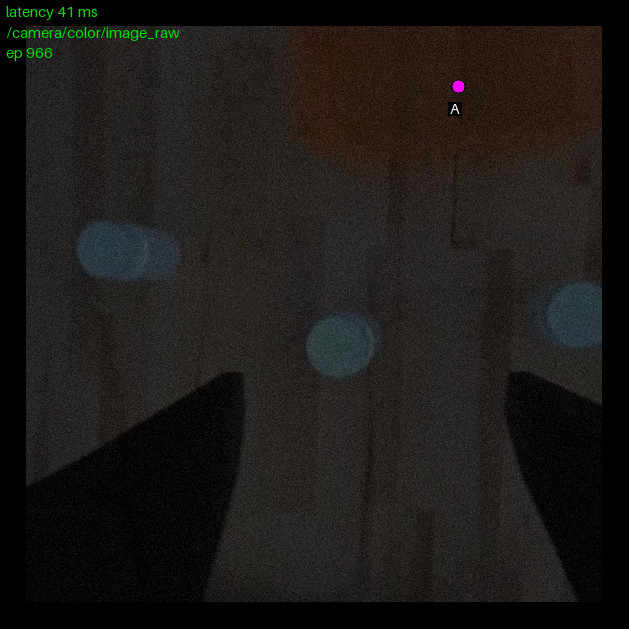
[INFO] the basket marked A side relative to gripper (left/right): Right.
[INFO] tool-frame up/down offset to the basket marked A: Up by 7.6 centimeters.
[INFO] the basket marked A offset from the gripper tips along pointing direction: 28.9 centimeters.
